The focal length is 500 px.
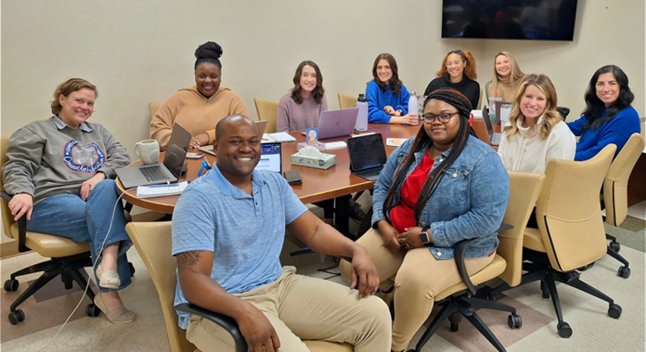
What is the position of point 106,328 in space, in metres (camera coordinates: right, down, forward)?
(-1.07, 0.76, 2.50)

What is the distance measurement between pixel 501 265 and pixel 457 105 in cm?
73

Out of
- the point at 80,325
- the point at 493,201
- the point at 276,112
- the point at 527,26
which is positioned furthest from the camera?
the point at 527,26

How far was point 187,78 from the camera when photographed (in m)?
3.96

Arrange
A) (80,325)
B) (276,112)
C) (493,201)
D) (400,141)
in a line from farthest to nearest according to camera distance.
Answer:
(276,112) → (400,141) → (80,325) → (493,201)

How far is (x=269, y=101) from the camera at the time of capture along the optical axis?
13.4 feet

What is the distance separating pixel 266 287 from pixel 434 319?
96 centimetres

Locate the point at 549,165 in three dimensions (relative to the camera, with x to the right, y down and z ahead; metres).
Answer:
(1.00, -0.05, 2.23)

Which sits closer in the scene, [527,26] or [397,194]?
[397,194]

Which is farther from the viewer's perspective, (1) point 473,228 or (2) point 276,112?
(2) point 276,112

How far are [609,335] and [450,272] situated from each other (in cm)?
98

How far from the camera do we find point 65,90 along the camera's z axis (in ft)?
8.66

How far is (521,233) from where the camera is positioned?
220cm

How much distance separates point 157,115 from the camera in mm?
3307

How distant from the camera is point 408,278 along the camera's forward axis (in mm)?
1993

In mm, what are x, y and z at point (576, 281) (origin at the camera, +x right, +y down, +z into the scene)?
(1307, 545, 2594)

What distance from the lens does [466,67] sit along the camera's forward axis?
4.36 metres

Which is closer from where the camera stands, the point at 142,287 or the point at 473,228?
the point at 473,228

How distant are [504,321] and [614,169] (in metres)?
1.07

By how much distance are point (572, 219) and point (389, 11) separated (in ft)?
10.9

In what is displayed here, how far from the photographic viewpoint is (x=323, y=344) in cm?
163

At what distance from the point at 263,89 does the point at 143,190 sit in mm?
2277

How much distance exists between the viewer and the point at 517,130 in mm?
2695
